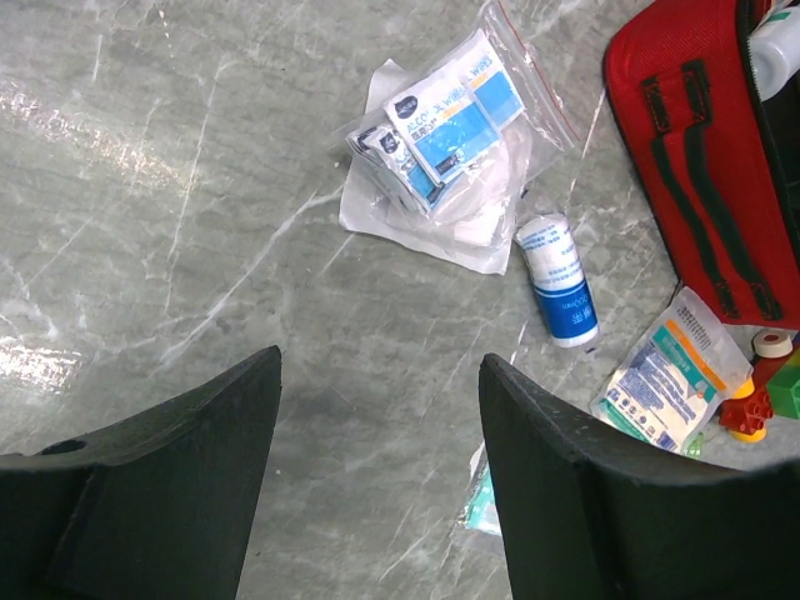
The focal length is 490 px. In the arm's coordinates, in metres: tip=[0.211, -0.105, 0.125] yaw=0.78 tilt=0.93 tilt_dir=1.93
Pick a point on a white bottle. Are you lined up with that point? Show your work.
White bottle: pixel (776, 40)
Going straight down, the gripper lands at: (279, 325)
Gap right in the image: about 0.340 m
Gap up in the image: about 0.196 m
Image right, in the arm's axes = (cos(yaw), sin(yaw)) = (cos(0.78), sin(0.78)) = (0.711, 0.703)
Image up, in the arm's axes = (-sin(yaw), cos(yaw)) = (-0.703, 0.711)
Move = gap right * image right + gap up * image up = 0.340 * (0.711, 0.703) + 0.196 * (-0.703, 0.711) = (0.104, 0.378) m
New position = tip + move = (0.211, -0.105) + (0.104, 0.378) = (0.315, 0.273) m
Distance to move = sqrt(0.104^2 + 0.378^2) = 0.392 m
Lined up (within 0.02 m)? 0.392 >= 0.02, so no
